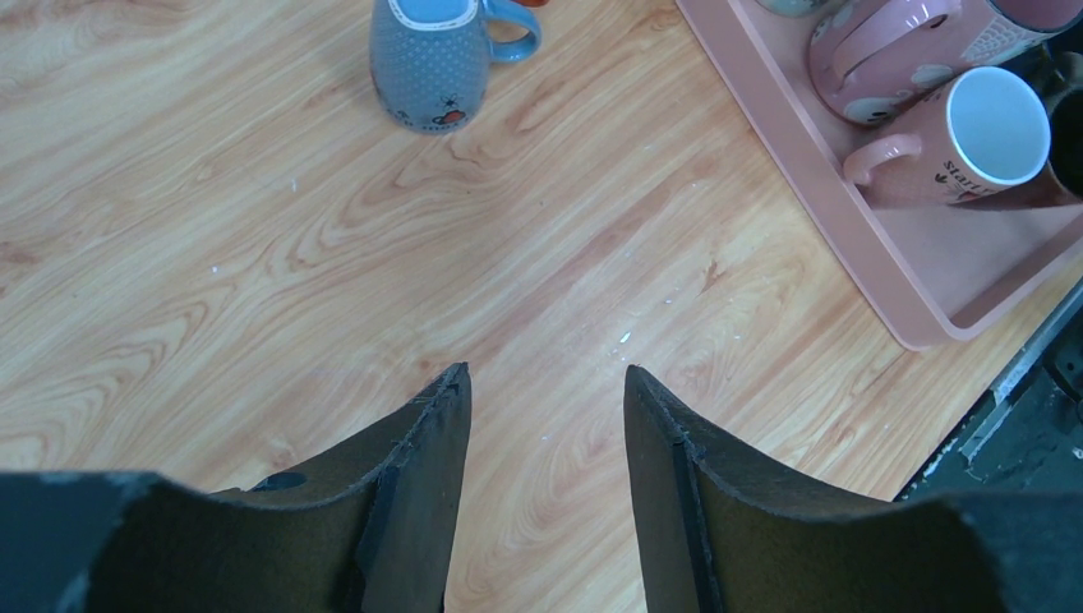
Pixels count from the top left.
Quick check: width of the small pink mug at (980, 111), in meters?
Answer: 0.062 meters
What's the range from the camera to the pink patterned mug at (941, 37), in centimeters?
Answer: 29.1 centimeters
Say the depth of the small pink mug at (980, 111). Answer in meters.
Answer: 0.325 meters
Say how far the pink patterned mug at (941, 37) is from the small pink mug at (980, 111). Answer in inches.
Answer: 2.5 inches
